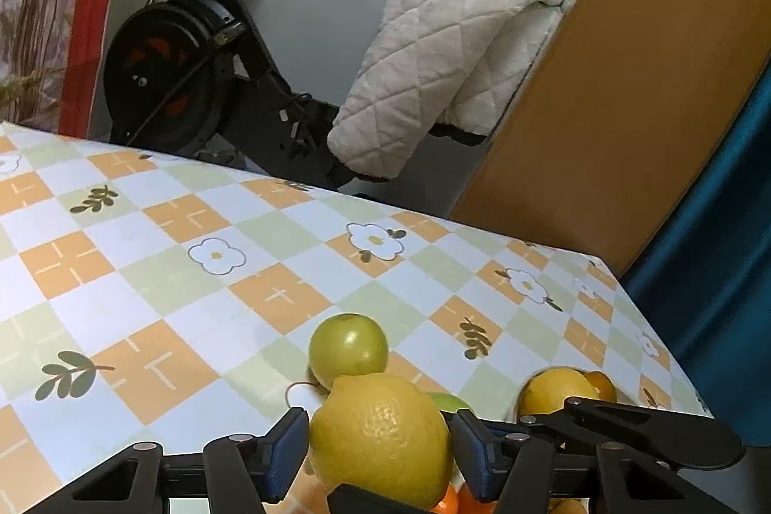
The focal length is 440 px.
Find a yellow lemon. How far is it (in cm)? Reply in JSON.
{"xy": [378, 435], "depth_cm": 14.1}
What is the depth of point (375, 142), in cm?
75.2
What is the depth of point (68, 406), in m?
0.18
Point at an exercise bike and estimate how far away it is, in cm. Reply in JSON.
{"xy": [189, 68], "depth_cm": 90.3}
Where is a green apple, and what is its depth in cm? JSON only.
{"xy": [348, 342], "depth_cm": 24.0}
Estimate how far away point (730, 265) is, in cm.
52.8
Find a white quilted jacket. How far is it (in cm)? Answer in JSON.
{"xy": [465, 28], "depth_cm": 61.3}
